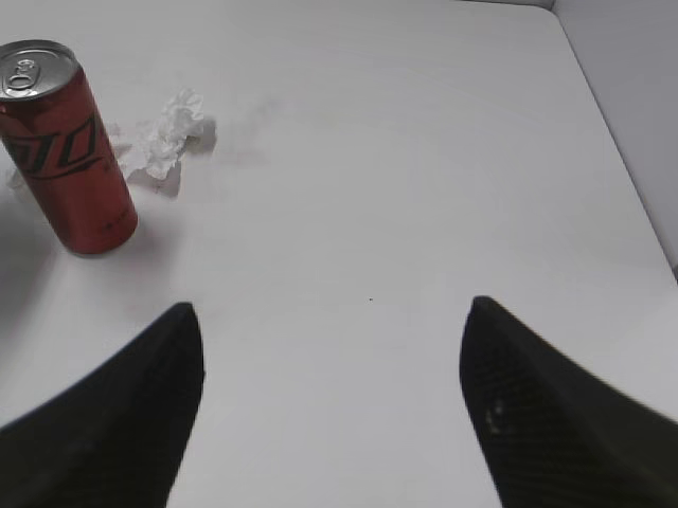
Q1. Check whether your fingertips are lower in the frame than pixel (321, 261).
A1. Yep.

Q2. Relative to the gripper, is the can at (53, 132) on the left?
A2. Yep.

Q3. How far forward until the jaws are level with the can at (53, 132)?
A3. 0.192 m.

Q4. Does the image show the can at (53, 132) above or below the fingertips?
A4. Above.

